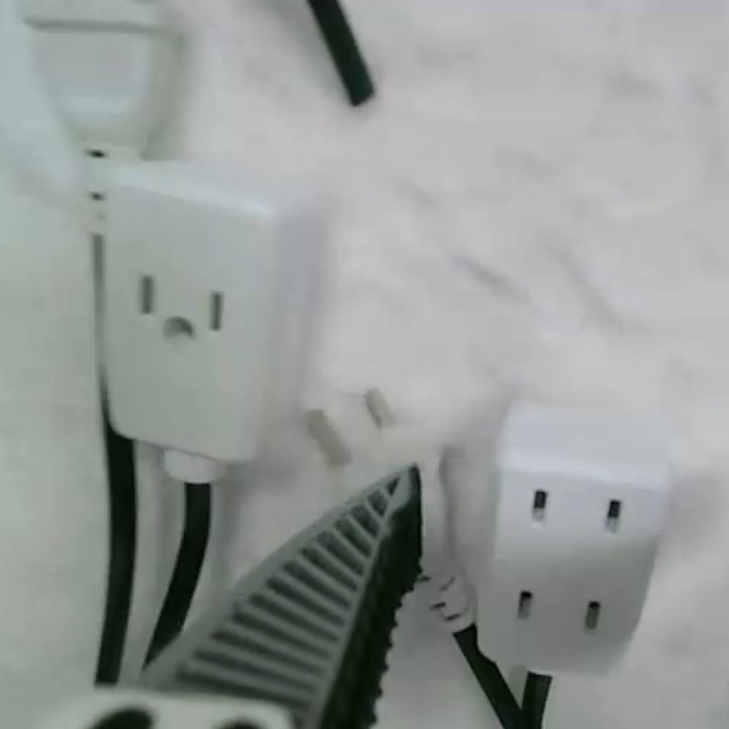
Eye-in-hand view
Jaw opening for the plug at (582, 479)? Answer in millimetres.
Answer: 27 mm
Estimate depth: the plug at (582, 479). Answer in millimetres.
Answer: 114 mm
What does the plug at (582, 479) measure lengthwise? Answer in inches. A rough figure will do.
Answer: 2 in
